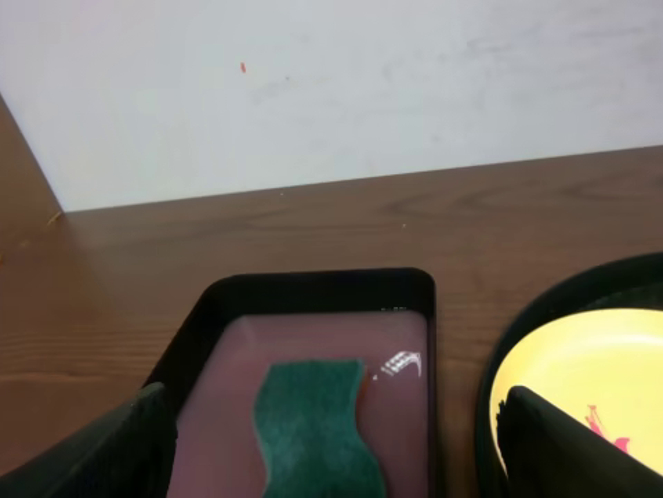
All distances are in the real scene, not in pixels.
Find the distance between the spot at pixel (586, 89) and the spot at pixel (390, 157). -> 24.3 centimeters
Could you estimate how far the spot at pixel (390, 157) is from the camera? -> 58.8 centimeters
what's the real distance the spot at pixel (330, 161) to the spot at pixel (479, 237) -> 24.1 centimeters
